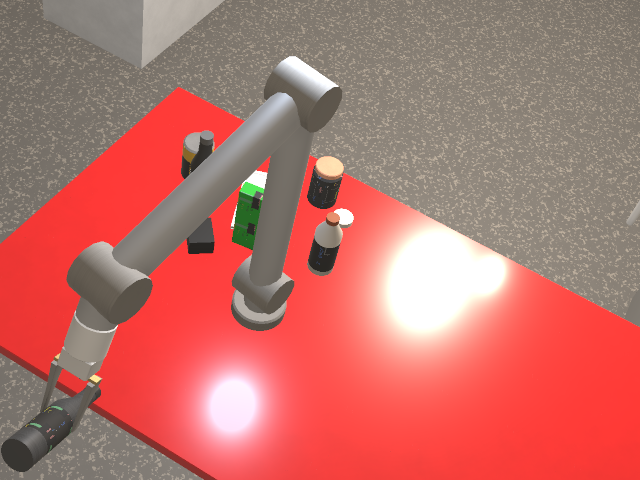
- the jar at pixel [325, 182] camera range (feet): 7.2
- the bottle at pixel [325, 245] camera range (feet): 6.7
- pixel [582, 466] camera range (feet): 6.3
- pixel [488, 279] camera range (feet): 7.3
- the block at pixel [202, 239] camera range (feet): 6.9
- pixel [625, 111] camera range (feet): 12.7
- pixel [269, 266] vs pixel [231, 59] farther: pixel [231, 59]
